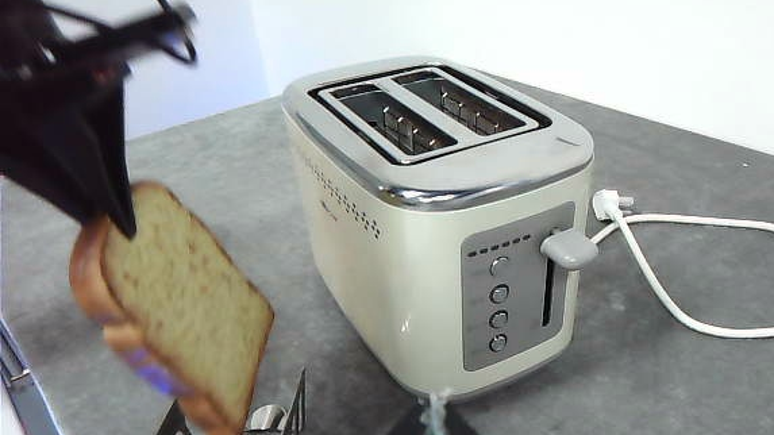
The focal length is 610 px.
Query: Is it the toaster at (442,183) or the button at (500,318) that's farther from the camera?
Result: The button.
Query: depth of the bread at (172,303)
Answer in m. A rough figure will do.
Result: 0.31 m.
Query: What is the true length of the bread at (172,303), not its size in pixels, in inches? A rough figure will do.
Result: 5 in.
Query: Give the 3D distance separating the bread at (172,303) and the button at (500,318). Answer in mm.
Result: 194 mm.
